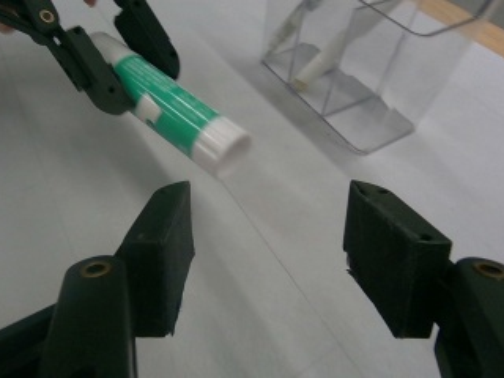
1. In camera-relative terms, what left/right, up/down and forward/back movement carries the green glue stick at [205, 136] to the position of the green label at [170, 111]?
left 1.6 centimeters; up 1.2 centimeters; forward 0.6 centimeters
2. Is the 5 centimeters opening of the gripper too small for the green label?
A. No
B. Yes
A
